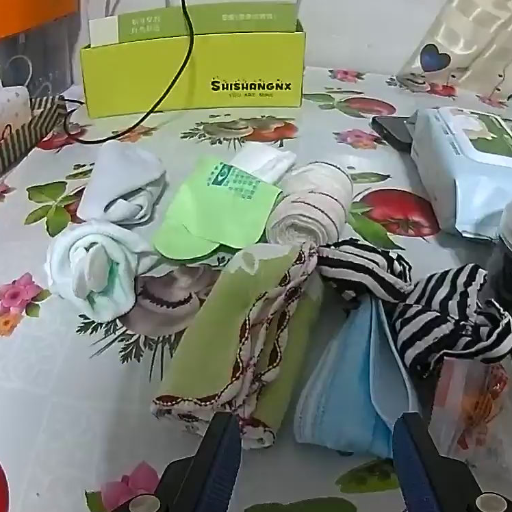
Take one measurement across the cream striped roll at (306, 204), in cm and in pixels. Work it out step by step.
True size: about 3.9 cm
Edge pixels: (280, 197), (348, 217)
Apparent size = sqrt((348 - 280)^2 + (217 - 197)^2) = 71 px
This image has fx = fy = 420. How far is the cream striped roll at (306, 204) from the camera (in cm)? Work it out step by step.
Depth = focal length * true size / apparent size = 420 * 3.9 / 71 = 23.1 cm
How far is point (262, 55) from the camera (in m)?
0.38
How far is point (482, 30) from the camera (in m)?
0.45
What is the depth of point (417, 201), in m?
0.31
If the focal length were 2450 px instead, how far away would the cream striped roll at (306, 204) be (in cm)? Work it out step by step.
Depth = focal length * true size / apparent size = 2450 * 3.9 / 71 = 134.6 cm
